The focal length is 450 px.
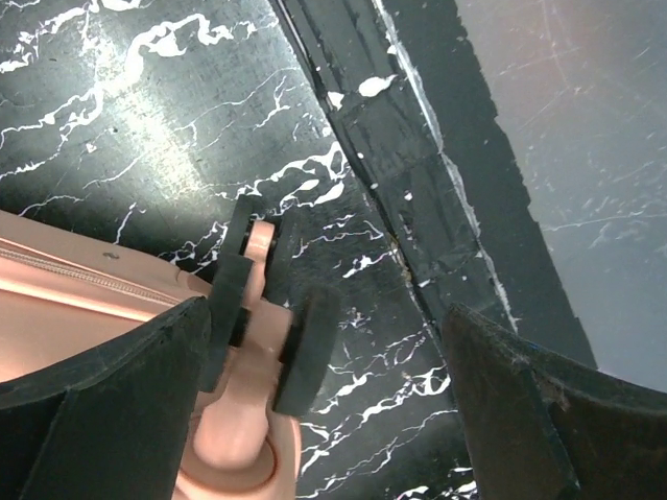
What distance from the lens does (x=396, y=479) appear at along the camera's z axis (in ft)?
1.410

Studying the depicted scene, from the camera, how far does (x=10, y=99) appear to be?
0.308m

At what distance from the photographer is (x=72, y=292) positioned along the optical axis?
0.207 m

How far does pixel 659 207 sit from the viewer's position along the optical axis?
40.8 cm

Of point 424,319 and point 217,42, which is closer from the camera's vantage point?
point 217,42

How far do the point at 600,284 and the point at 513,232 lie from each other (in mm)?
108

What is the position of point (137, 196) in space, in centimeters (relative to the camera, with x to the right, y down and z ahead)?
(-14.7, -4.0, 33.6)

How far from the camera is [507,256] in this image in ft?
1.294

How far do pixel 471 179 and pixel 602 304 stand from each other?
0.184m

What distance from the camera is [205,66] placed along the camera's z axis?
12.74 inches

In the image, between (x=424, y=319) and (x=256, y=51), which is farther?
(x=424, y=319)

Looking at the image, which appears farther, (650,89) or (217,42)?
(650,89)

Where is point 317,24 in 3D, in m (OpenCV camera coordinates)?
(-0.011, -0.165, 0.330)

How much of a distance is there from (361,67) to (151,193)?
0.605 ft

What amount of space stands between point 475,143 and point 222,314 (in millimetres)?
282

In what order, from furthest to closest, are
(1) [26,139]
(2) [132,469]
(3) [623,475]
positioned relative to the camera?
(1) [26,139], (2) [132,469], (3) [623,475]

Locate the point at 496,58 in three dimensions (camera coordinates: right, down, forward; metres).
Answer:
(0.128, -0.150, 0.355)

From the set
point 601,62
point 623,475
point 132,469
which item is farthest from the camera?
point 601,62

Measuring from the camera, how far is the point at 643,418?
0.054 m

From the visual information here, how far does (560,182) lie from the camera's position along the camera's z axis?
1.269 feet

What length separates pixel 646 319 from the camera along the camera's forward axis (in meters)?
0.434

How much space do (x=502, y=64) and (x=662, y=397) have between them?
34.0 centimetres

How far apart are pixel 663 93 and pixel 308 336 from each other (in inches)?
15.90
